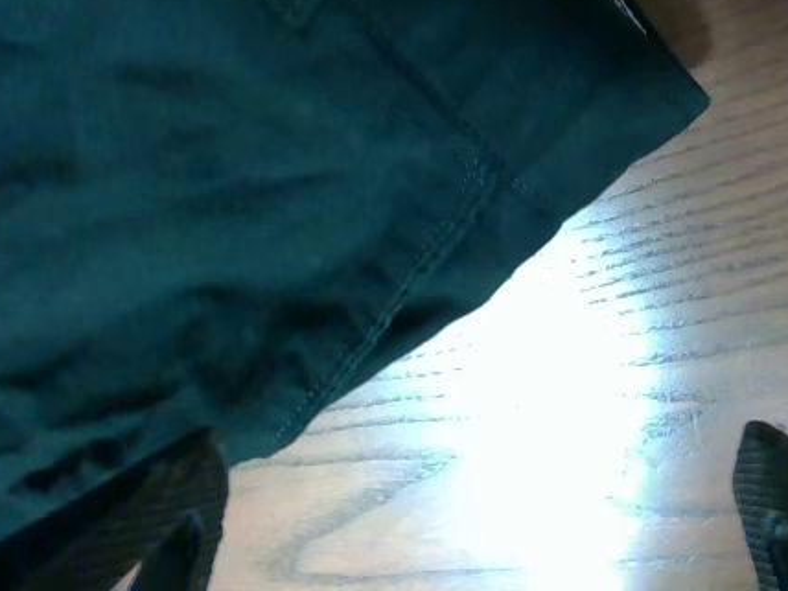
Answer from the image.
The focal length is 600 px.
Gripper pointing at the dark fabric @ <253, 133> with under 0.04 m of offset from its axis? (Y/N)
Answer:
N.
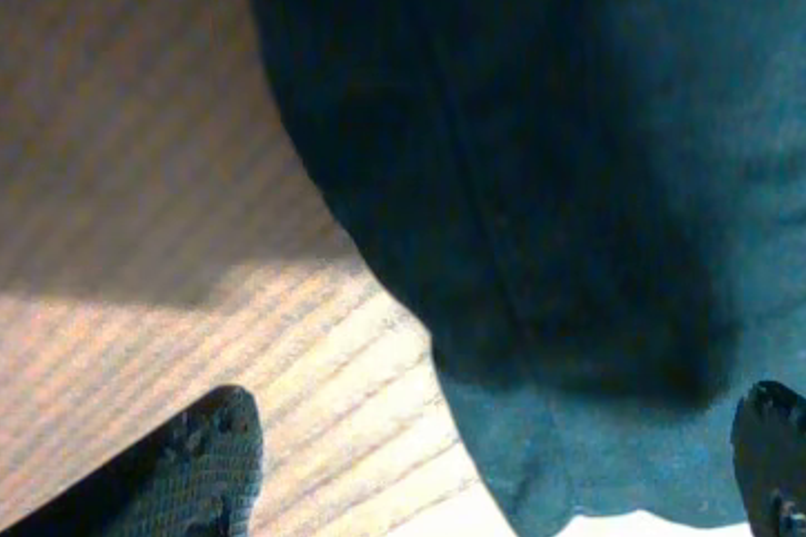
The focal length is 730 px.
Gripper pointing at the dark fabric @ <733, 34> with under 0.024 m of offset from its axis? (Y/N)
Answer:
N.
